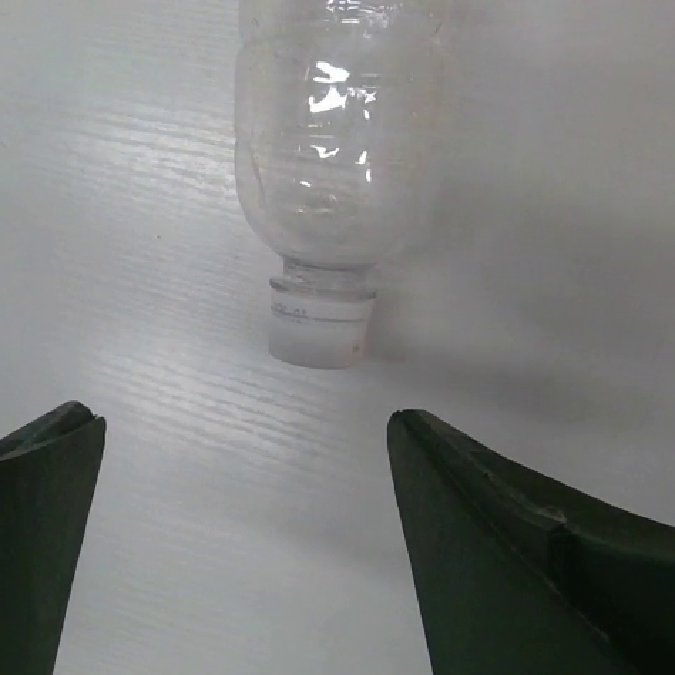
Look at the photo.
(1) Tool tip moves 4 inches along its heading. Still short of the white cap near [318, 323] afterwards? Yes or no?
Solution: No
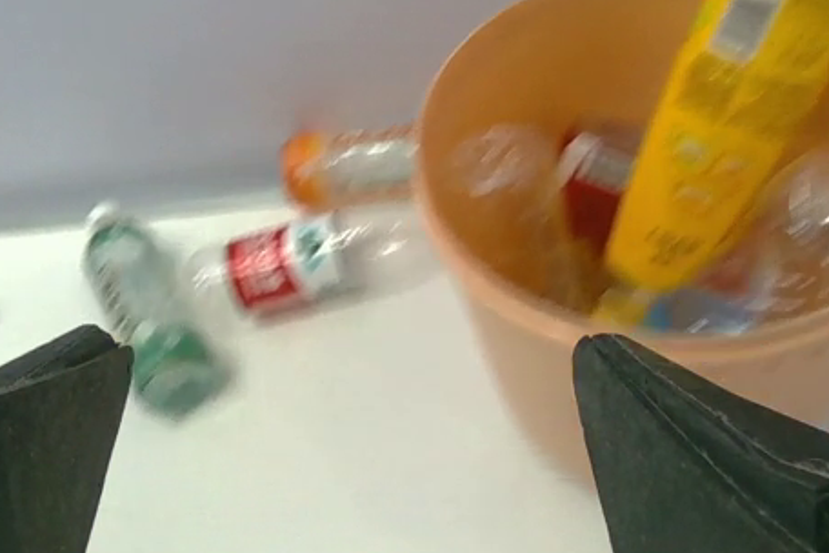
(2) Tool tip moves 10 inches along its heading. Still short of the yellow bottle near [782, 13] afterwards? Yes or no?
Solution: No
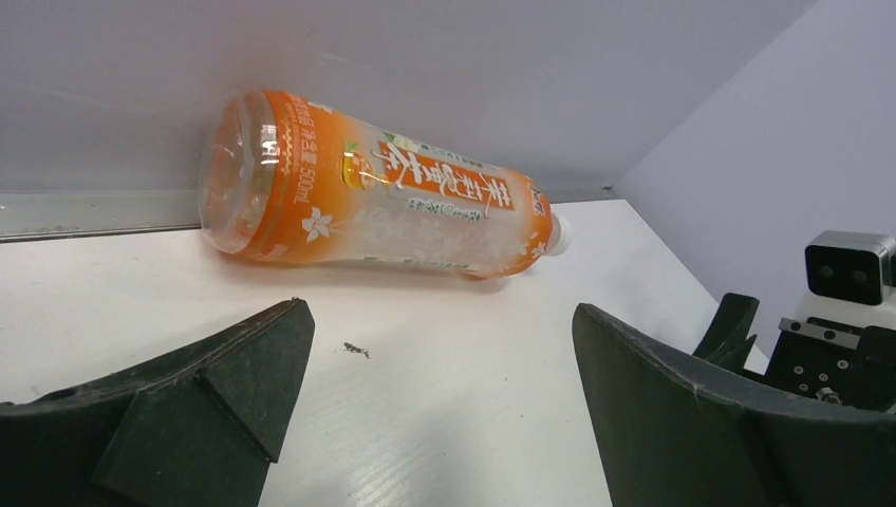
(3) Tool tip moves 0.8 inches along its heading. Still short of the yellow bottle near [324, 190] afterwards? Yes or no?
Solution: Yes
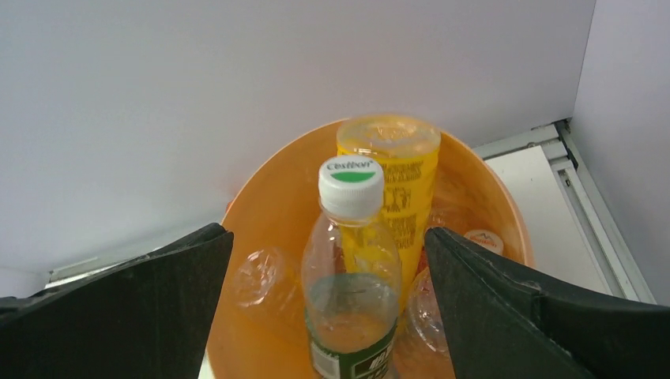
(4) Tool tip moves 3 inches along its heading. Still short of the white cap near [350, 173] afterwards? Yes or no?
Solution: No
